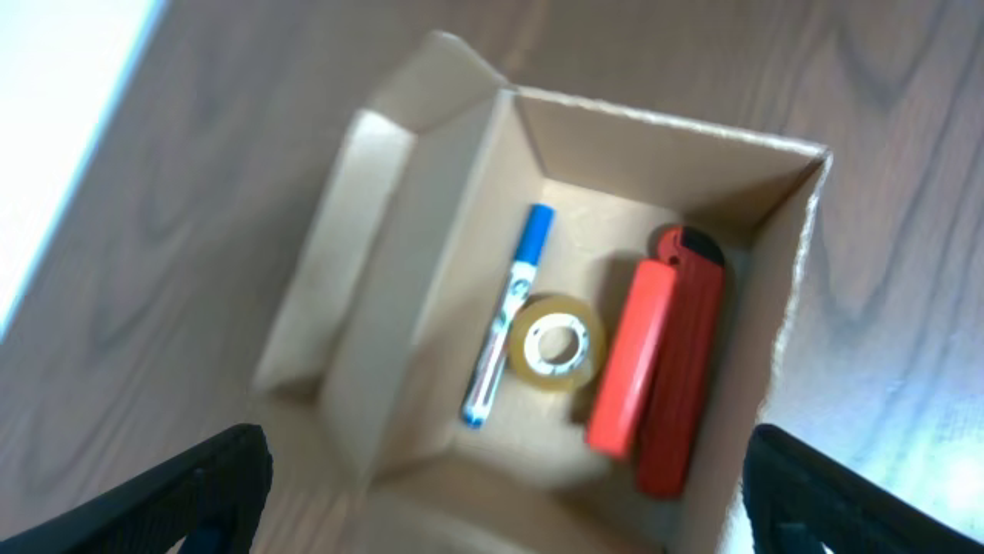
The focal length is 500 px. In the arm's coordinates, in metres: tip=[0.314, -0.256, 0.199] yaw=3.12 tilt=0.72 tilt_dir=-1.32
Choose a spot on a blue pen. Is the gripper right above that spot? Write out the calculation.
Blue pen: pixel (480, 397)
Going straight down, the gripper lands at: (575, 417)
Offset right in the image ~ -0.056 m
Offset up in the image ~ 0.011 m
Image right, in the arm's axes = (cos(yaw), sin(yaw)) = (cos(3.12), sin(3.12)) = (-1.000, 0.022)
Image up, in the arm's axes = (-sin(yaw), cos(yaw)) = (-0.022, -1.000)
Move = offset right * image right + offset up * image up = -0.056 * (-1.000, 0.022) + 0.011 * (-0.022, -1.000) = (0.056, -0.012) m
Target = tip + move = (0.314, -0.256) + (0.056, -0.012) = (0.370, -0.268) m
Distance to move = sqrt(0.056**2 + (-0.012)**2) = 0.057 m
Lined up (within 0.02 m)? 0.057 >= 0.02, so no
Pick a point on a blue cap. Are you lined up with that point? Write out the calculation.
Blue cap: pixel (541, 213)
Going straight down, the gripper lands at: (575, 417)
Offset right in the image ~ -0.016 m
Offset up in the image ~ 0.122 m
Image right, in the arm's axes = (cos(yaw), sin(yaw)) = (cos(3.12), sin(3.12)) = (-1.000, 0.022)
Image up, in the arm's axes = (-sin(yaw), cos(yaw)) = (-0.022, -1.000)
Move = offset right * image right + offset up * image up = -0.016 * (-1.000, 0.022) + 0.122 * (-0.022, -1.000) = (0.013, -0.122) m
Target = tip + move = (0.314, -0.256) + (0.013, -0.122) = (0.327, -0.378) m
Distance to move = sqrt(0.013**2 + (-0.122)**2) = 0.123 m
Lined up (within 0.02 m)? 0.123 >= 0.02, so no
